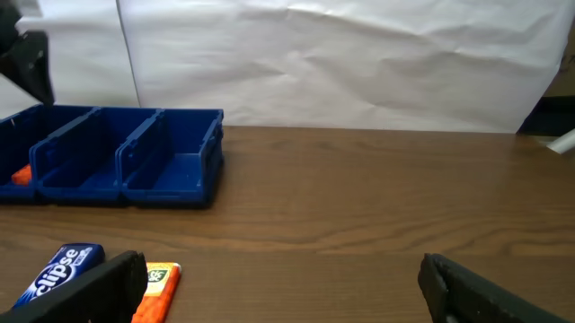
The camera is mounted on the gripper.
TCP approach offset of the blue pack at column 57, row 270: 11 cm
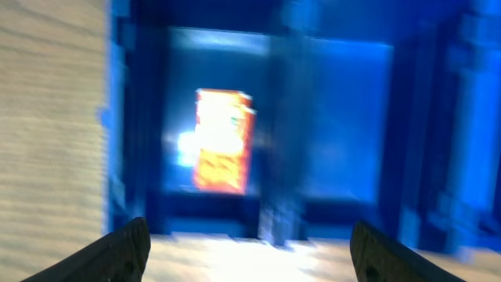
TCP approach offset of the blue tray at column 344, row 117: 14 cm
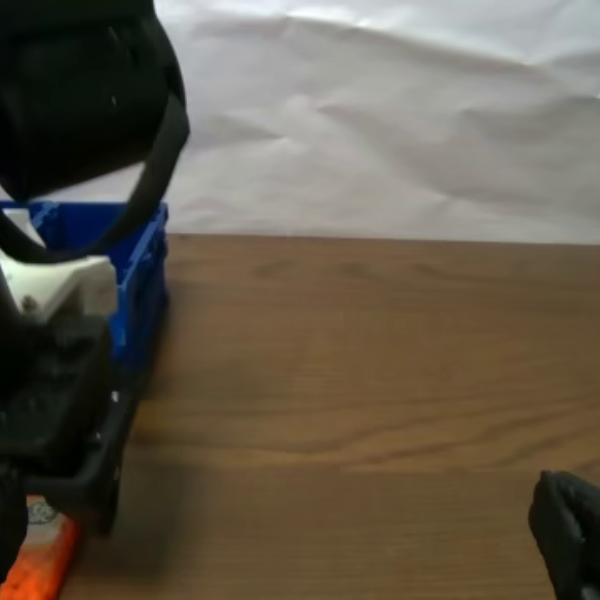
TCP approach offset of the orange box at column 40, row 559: 9 cm
